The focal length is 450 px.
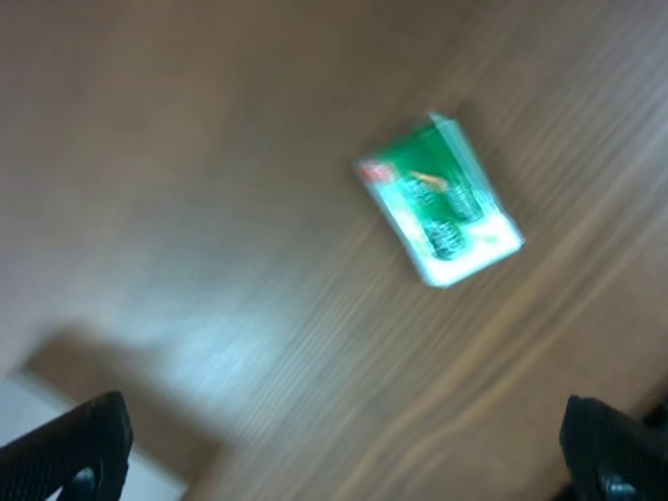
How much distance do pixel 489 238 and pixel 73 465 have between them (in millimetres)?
235

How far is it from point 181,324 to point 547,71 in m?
0.310

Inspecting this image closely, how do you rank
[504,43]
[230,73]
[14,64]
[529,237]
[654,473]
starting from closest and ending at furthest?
[654,473] → [504,43] → [529,237] → [230,73] → [14,64]

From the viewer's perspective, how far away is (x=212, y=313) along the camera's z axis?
1.146 ft

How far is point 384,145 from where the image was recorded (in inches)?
11.36

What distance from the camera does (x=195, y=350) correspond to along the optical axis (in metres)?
0.361

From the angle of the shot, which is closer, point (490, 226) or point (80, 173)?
point (490, 226)

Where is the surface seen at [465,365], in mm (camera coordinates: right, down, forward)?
(92, 80, 311)

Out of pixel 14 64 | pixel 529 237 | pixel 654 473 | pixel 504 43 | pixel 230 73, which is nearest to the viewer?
pixel 654 473

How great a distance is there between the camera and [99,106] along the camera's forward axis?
0.330 m

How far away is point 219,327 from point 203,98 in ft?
0.549

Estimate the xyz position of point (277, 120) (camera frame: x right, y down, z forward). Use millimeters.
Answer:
(-37, -86, 301)

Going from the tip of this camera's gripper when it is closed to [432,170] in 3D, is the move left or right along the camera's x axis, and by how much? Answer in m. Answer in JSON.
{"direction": "right", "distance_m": 0.053}

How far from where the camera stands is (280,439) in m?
0.363

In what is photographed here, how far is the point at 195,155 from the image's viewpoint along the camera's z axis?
12.64 inches

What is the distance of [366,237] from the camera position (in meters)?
0.306

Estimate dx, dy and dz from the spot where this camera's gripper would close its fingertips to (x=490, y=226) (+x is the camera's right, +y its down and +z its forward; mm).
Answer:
(88, -49, 167)

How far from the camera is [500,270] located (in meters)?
0.290

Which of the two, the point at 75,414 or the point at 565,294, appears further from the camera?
the point at 565,294

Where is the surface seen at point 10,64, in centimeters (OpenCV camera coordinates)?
(-23.6, -13.6, 33.9)

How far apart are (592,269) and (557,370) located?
0.242 feet

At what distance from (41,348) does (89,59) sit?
24.4 cm

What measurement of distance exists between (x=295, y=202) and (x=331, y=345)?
4.23 inches

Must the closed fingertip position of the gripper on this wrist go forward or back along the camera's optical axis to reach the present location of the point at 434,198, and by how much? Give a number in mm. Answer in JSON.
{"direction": "forward", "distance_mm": 168}

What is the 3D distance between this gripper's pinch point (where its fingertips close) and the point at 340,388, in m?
0.254

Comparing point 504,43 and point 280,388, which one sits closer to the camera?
point 504,43

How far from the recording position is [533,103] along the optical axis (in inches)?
10.29
